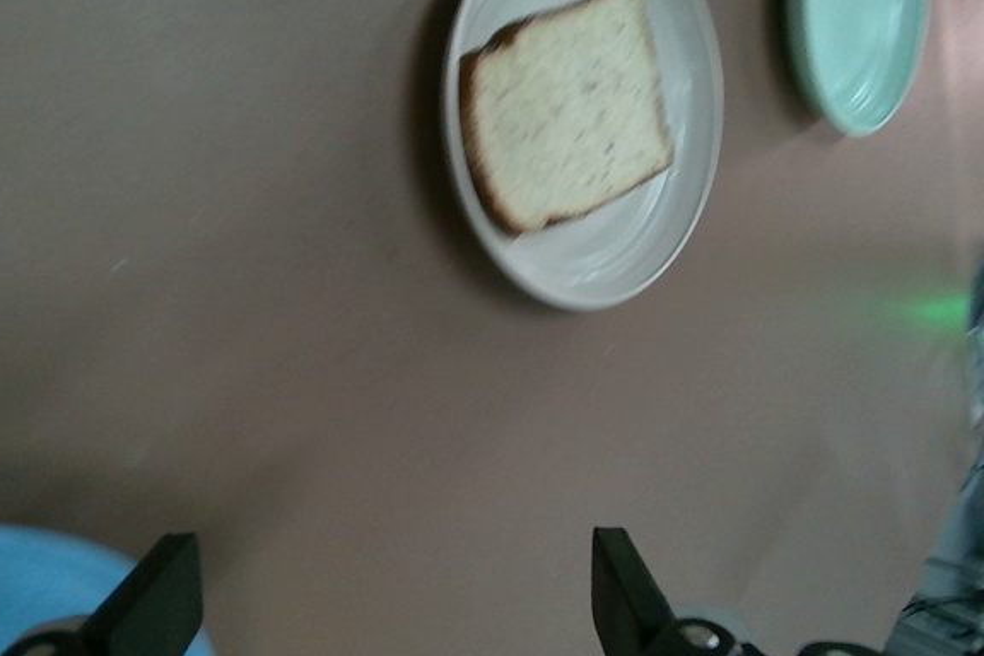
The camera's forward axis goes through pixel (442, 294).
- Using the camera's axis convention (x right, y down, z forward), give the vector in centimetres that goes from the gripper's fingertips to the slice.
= [7.3, -14.7, 17.6]
